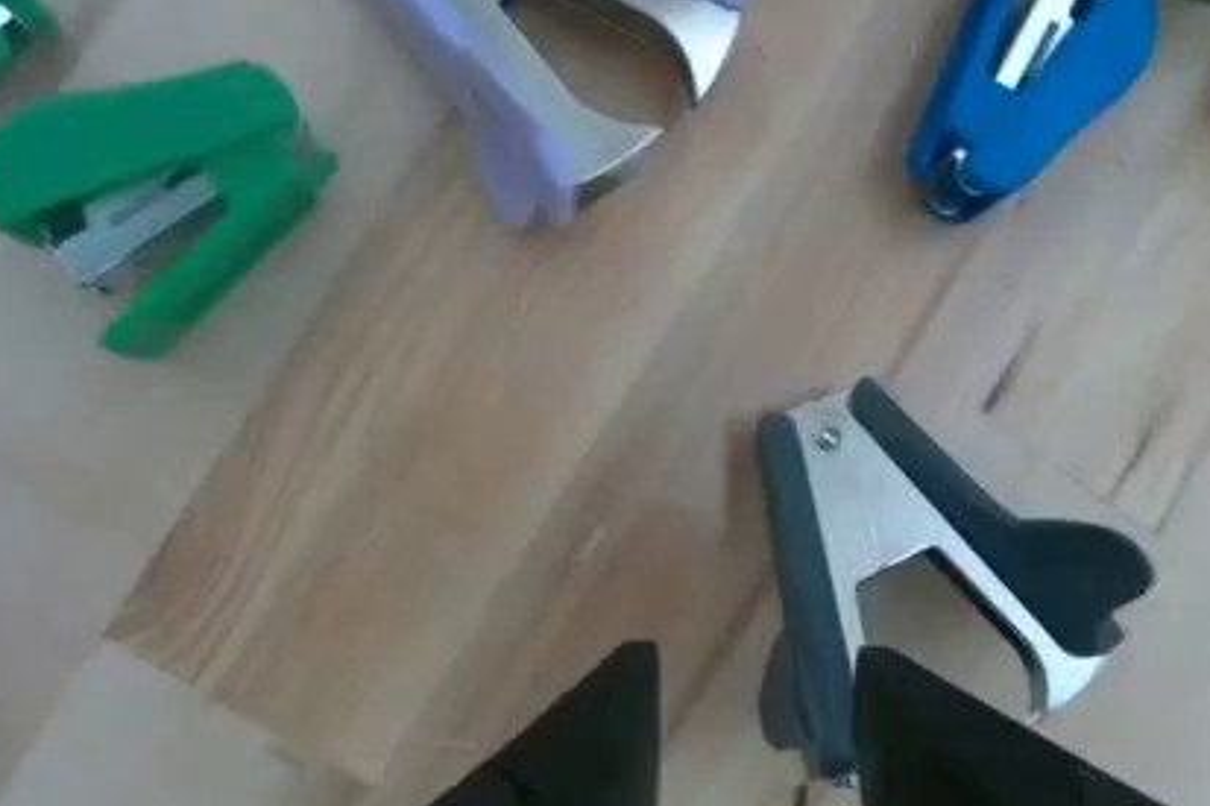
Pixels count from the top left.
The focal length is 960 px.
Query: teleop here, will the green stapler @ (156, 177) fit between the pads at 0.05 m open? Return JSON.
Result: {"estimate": true}
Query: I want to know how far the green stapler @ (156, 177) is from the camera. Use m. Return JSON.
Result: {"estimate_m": 0.118}
